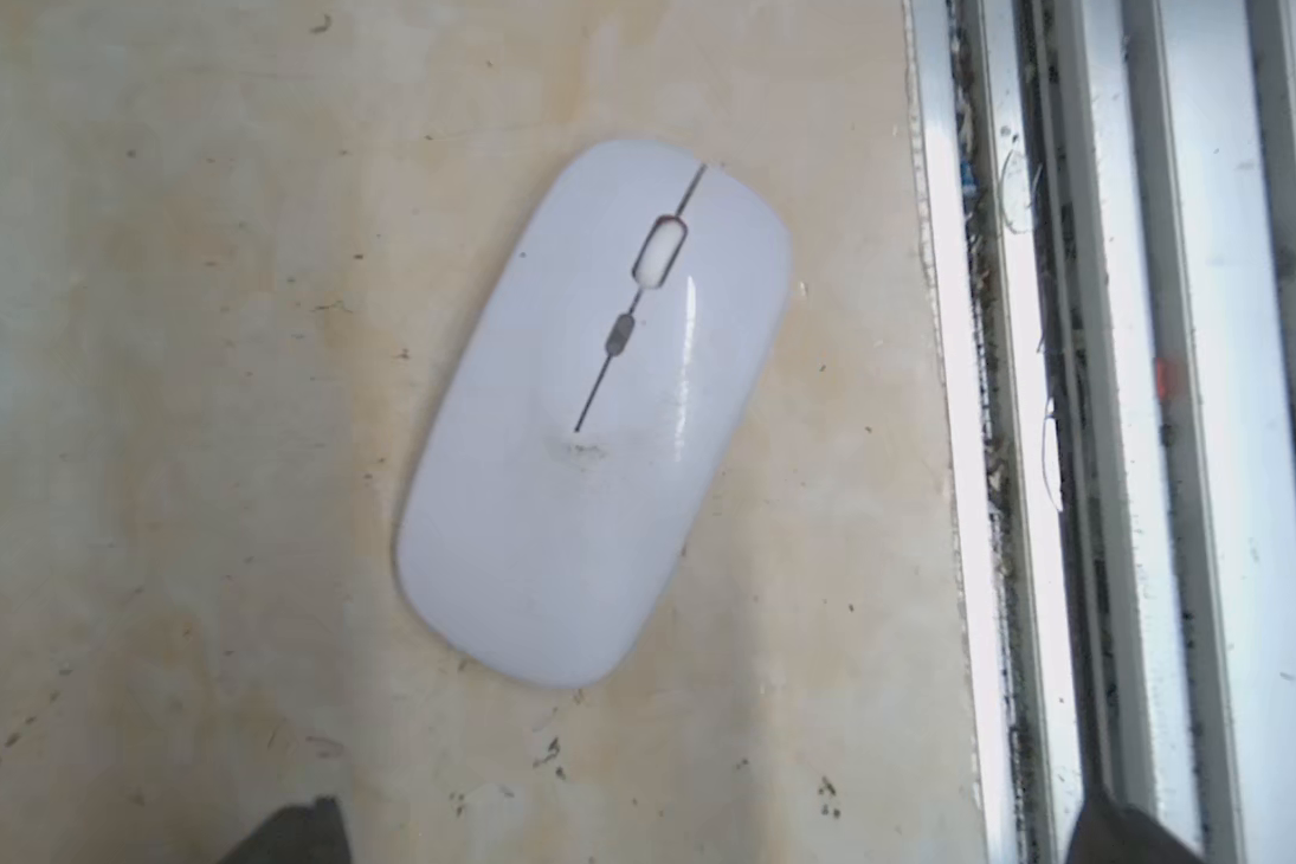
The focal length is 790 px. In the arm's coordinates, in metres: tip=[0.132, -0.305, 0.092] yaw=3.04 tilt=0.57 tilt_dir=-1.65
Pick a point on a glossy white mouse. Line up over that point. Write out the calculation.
Glossy white mouse: at (598, 416)
Spot straight below the gripper: (683, 656)
Offset right in the image ≈ -0.018 m
Offset up in the image ≈ 0.049 m
Image right, in the arm's axes = (cos(yaw), sin(yaw)) = (cos(3.04), sin(3.04)) = (-0.995, 0.101)
Image up, in the arm's axes = (-sin(yaw), cos(yaw)) = (-0.101, -0.995)
Move = offset right · image right + offset up · image up = -0.018 · (-0.995, 0.101) + 0.049 · (-0.101, -0.995) = (0.013, -0.051) m
Goal = tip + move = (0.132, -0.305) + (0.013, -0.051) = (0.145, -0.356) m
Length of the move = √(0.013² + (-0.051)²) = 0.053 m
Lined up already (within 0.02 m)? 0.053 ≥ 0.02, so no
